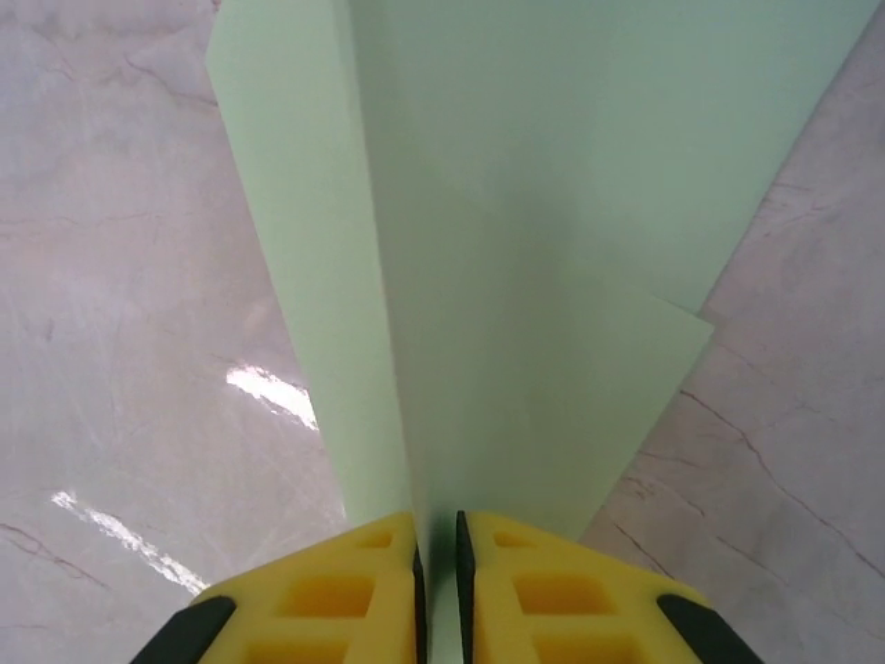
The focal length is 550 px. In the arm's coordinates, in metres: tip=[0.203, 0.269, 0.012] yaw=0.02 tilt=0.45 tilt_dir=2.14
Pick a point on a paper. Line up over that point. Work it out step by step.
Paper: at (553, 208)
Where the gripper would land: (444, 538)
Offset right in the picture ≈ 0.018 m
Offset up in the picture ≈ 0.055 m
Picture right, in the arm's axes = (cos(yaw), sin(yaw)) = (cos(0.02), sin(0.02)) = (1.000, 0.020)
Picture up, in the arm's axes = (-sin(yaw), cos(yaw)) = (-0.020, 1.000)
Move = offset right * picture right + offset up * picture up = 0.018 * (1.000, 0.020) + 0.055 * (-0.020, 1.000) = (0.017, 0.055) m
Target = tip + move = (0.203, 0.269) + (0.017, 0.055) = (0.220, 0.324) m
Length of the move = sqrt(0.017^2 + 0.055^2) = 0.058 m
Lined up before moving (within 0.02 m)? 0.058 >= 0.02, so no
